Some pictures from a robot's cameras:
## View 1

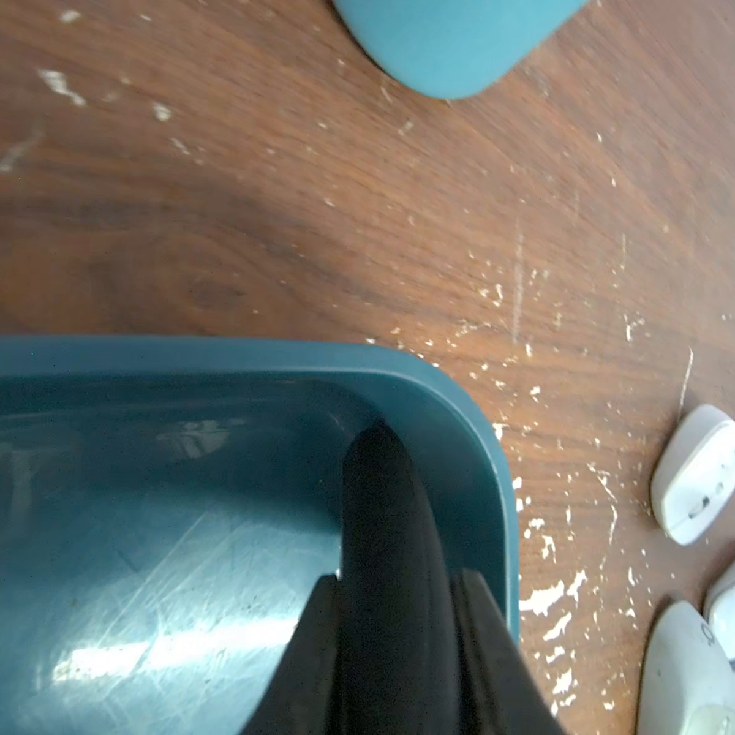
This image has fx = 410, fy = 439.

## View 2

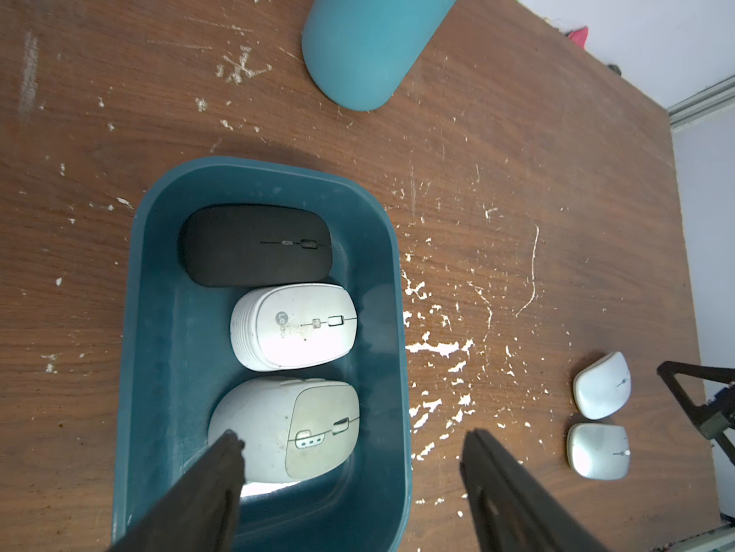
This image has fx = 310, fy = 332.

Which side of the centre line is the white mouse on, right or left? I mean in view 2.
Right

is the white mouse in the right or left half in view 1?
Right

